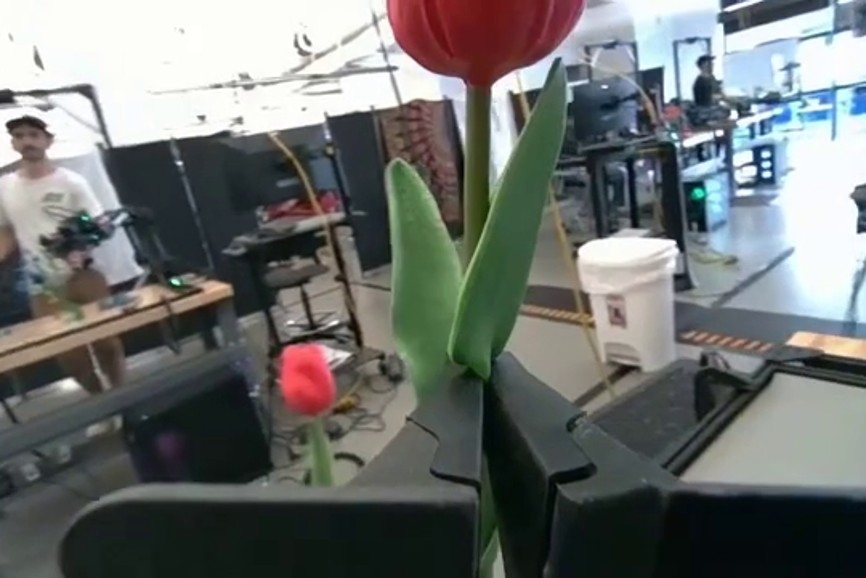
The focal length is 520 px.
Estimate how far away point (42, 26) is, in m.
3.56
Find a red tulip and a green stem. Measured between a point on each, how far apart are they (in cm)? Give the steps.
Red tulip: at (307, 376), depth ≈ 33.4 cm
Green stem: at (477, 93), depth ≈ 10.5 cm
Difference in the image plane ≈ 13.1 cm
Depth difference = 33.4 - 10.5 = 22.9 cm
Total distance = √(difference in the image plane² + depth difference²) = √(13.1² + 22.9²) = 26.4 cm
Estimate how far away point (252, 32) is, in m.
4.52
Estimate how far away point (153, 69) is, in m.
4.04
